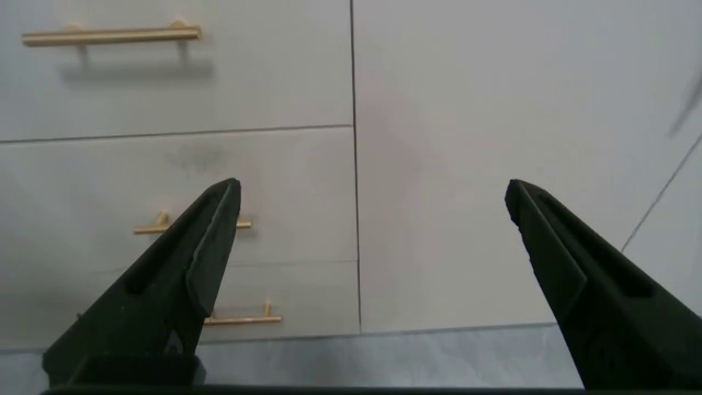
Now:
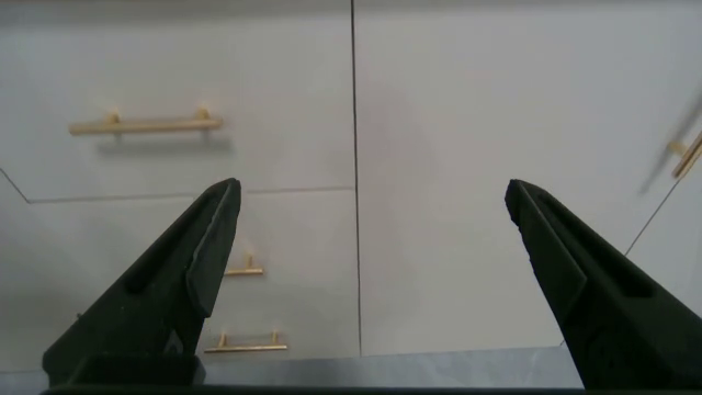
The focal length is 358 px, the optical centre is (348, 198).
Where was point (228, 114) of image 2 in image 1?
[207, 26]
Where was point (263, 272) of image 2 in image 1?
[253, 228]
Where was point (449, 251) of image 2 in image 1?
[455, 204]
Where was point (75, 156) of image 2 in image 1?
[36, 82]
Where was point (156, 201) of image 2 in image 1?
[131, 140]
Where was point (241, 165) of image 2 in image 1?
[225, 95]
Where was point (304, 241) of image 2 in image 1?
[296, 191]
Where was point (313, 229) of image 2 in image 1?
[306, 176]
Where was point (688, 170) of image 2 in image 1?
out of view
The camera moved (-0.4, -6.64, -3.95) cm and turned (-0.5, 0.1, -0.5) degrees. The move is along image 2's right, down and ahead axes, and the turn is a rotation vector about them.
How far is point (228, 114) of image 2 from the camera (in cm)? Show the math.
In image 1: (207, 26)
Lens distortion: small
Without the rotation = (207, 26) rotated by (0.5, -0.1, 0.5) degrees = (207, 21)
Parallax in y = 21 - 114 = -93 px
Pixels from centre = 21 - 198 = -177 px
Depth = (focal length * move down - pixels from centre * move ahead) / parallax = (358 * (-6.64) - (-177) * (-3.95)) / (-93) = (-2377.12 - 699.15) / (-93) = -3076.27 / (-93) = 33.1 cm
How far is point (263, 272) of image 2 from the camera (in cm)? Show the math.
In image 1: (253, 228)
Lens distortion: small
Without the rotation = (253, 228) rotated by (0.5, -0.1, 0.5) degrees = (252, 224)
Parallax in y = 224 - 272 = -48 px
Pixels from centre = 224 - 198 = 26 px
Depth = (focal length * move down - pixels from centre * move ahead) / parallax = (358 * (-6.64) - 26 * (-3.95)) / (-48) = (-2377.12 - (-102.7)) / (-48) = -2274.42 / (-48) = 47.4 cm
